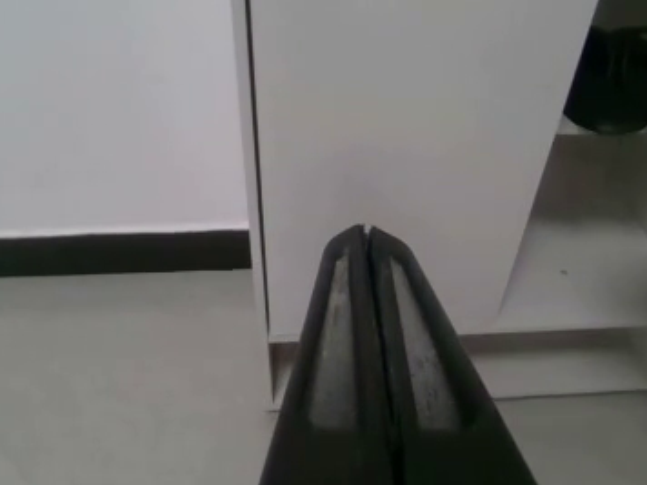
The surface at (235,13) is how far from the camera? ~38.5 cm
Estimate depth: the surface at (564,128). ~55.4 cm
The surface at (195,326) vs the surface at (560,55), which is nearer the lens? the surface at (560,55)
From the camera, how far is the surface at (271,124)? ~44.1 cm
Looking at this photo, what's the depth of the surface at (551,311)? ~65.8 cm
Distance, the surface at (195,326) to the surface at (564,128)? ~51.6 cm
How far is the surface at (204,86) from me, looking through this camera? ~71.3 cm
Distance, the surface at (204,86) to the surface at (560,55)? ~41.8 cm
